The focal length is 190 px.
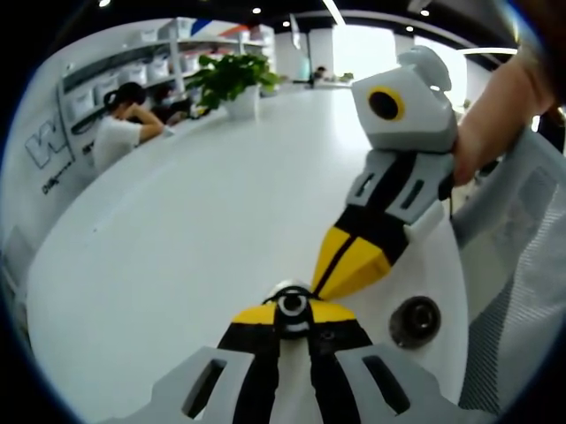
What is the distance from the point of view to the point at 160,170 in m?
0.383

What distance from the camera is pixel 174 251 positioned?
189 millimetres

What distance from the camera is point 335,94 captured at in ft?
3.597

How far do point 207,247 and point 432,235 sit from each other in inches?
10.12

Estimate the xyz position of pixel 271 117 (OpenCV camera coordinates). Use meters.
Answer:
(-0.063, -0.363, 0.611)

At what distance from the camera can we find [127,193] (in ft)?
1.066

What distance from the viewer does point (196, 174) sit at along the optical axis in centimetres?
32.6

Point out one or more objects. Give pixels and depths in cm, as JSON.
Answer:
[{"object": "potted plant", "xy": [232, 74], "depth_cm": 49.3}]

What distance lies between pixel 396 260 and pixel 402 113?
9.3 cm

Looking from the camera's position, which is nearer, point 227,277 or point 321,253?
point 321,253

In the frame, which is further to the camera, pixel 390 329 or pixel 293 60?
pixel 293 60

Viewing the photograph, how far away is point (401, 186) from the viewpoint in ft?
0.409

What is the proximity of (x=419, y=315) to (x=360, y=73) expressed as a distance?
535.5cm

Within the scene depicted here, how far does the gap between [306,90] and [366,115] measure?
66.62 inches

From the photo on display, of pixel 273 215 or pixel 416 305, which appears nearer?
pixel 416 305

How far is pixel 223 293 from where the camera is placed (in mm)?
150

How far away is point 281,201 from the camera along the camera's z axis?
23.7cm

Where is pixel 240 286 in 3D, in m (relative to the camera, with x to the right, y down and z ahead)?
(-0.042, 0.061, 0.155)
